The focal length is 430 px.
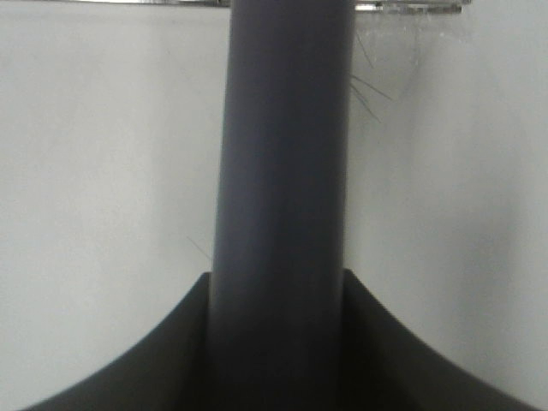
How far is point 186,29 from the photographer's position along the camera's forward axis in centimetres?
19.1

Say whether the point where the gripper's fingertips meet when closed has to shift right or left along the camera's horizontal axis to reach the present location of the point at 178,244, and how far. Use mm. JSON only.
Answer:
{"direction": "left", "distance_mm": 45}

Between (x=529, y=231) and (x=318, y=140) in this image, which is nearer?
(x=318, y=140)

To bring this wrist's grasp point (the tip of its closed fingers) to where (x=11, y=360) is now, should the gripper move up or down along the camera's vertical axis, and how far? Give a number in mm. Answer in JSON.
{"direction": "down", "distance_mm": 46}

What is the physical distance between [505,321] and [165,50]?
0.696 feet

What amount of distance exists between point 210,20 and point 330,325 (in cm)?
15.2

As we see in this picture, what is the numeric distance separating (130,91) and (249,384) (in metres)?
0.150

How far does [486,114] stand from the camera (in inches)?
8.19

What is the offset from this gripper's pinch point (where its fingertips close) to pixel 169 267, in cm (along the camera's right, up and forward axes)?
(-4.9, -0.5, 8.0)

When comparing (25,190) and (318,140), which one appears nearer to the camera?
(318,140)

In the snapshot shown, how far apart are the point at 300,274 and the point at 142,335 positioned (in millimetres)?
148

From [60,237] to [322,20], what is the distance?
6.27 inches

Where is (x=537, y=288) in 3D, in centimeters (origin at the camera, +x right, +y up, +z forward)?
(13.4, -5.0, 22.1)

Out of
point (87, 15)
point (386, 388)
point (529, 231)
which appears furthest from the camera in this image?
point (529, 231)

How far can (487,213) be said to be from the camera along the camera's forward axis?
0.213 metres

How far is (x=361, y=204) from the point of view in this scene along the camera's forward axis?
20.7 centimetres

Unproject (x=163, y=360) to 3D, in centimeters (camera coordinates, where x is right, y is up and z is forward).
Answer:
(-1.9, -2.9, 7.4)

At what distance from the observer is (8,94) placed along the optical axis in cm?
18.6

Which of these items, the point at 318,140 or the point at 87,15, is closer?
the point at 318,140

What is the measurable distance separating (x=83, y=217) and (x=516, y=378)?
231mm

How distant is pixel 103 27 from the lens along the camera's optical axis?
0.187 metres

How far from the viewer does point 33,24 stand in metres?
0.184

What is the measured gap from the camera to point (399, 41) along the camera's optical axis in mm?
200

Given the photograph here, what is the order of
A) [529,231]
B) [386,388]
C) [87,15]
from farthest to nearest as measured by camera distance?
[529,231], [87,15], [386,388]

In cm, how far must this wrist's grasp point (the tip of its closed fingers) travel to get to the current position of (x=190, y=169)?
9.5

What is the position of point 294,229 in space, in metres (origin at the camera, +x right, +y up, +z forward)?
(0.004, -0.007, 0.082)

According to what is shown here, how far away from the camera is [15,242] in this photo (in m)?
0.192
